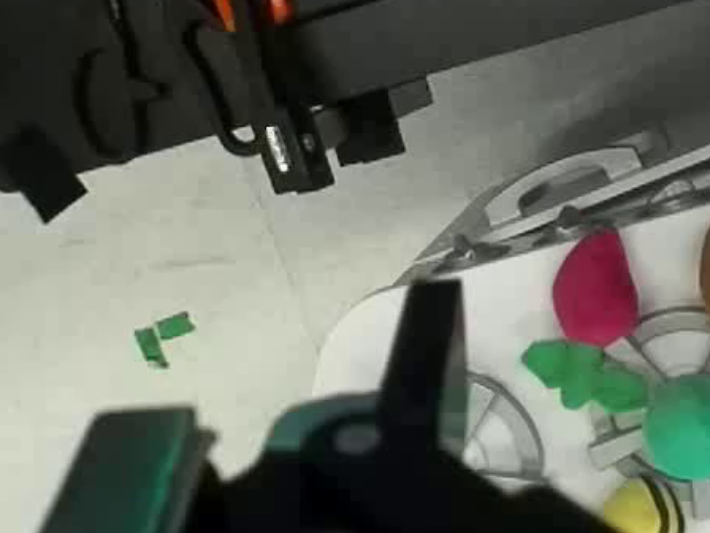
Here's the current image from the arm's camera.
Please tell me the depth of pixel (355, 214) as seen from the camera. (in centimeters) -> It's roughly 135.3 cm from the lens.
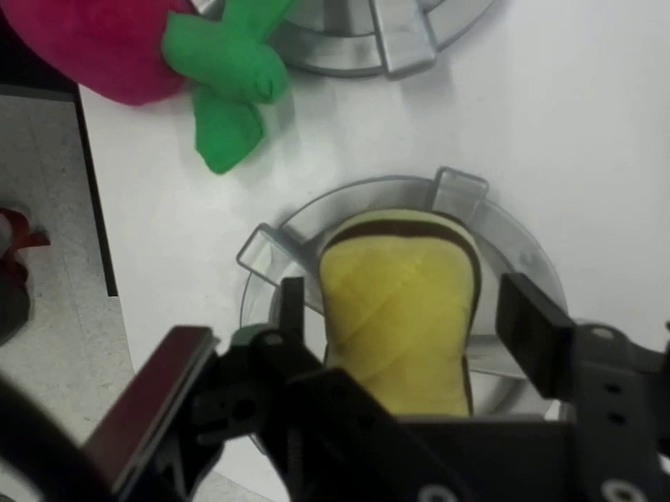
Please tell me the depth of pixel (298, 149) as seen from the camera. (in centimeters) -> It's roughly 20.5 cm from the lens.
